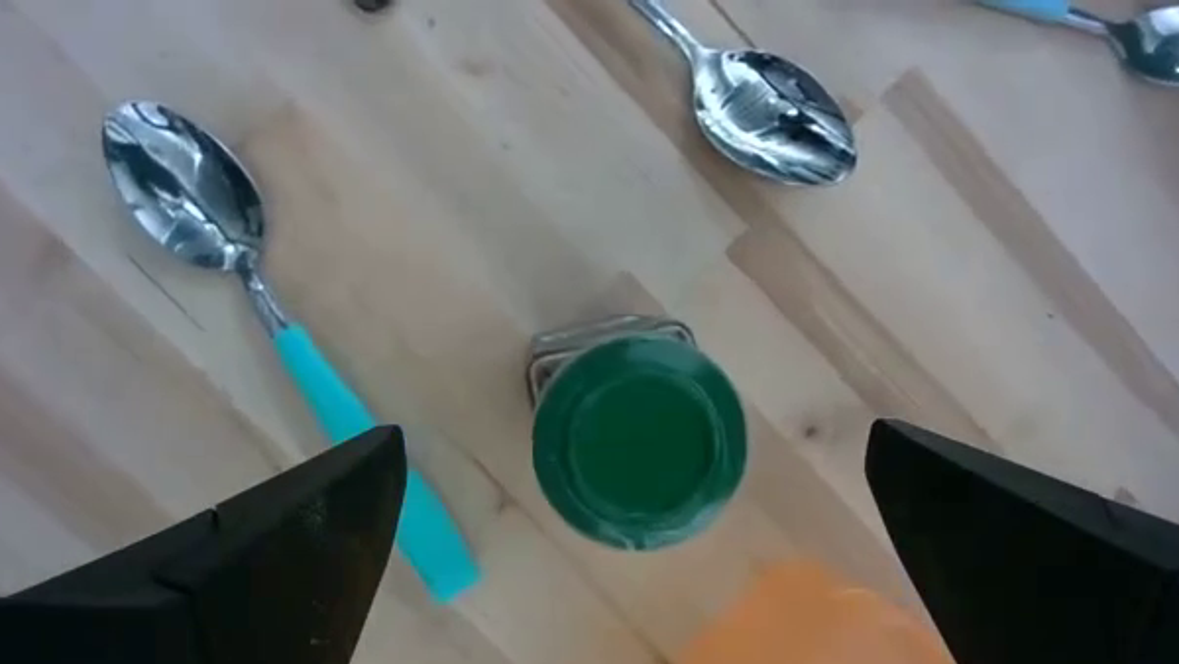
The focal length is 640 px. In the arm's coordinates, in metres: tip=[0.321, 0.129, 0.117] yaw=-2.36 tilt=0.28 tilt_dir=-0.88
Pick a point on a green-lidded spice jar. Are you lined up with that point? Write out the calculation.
Green-lidded spice jar: at (639, 441)
Where the gripper would land: (641, 433)
Gap right in the image ~ -0.001 m
Gap up in the image ~ -0.002 m
Image right, in the arm's axes = (cos(yaw), sin(yaw)) = (cos(-2.36), sin(-2.36)) = (-0.710, -0.704)
Image up, in the arm's axes = (-sin(yaw), cos(yaw)) = (0.704, -0.710)
Move = gap right * image right + gap up * image up = -0.001 * (-0.710, -0.704) + (-0.002) * (0.704, -0.710) = (-0.001, 0.002) m
Target = tip + move = (0.321, 0.129) + (-0.001, 0.002) = (0.320, 0.131) m
Length of the move = sqrt((-0.001)**2 + 0.002**2) = 0.002 m
Lined up (within 0.02 m)? 0.002 < 0.02, so yes
